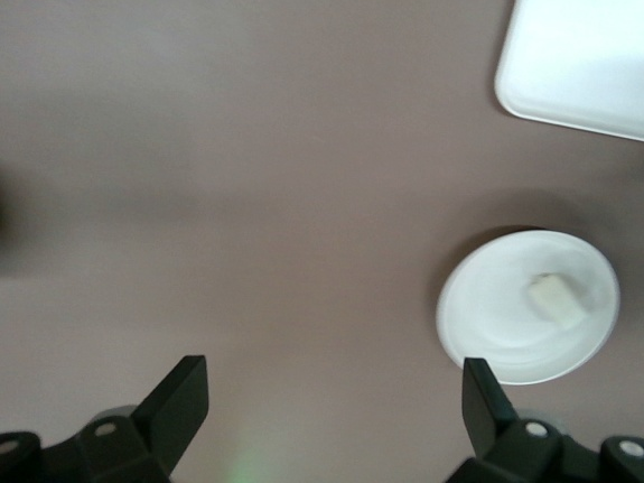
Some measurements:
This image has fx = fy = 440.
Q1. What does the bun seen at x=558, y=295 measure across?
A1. 4.4cm.

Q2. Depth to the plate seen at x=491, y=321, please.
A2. 51.6cm.

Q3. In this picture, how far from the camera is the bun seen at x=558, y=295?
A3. 50.0cm.

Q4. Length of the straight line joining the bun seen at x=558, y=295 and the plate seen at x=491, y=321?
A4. 8.2cm.

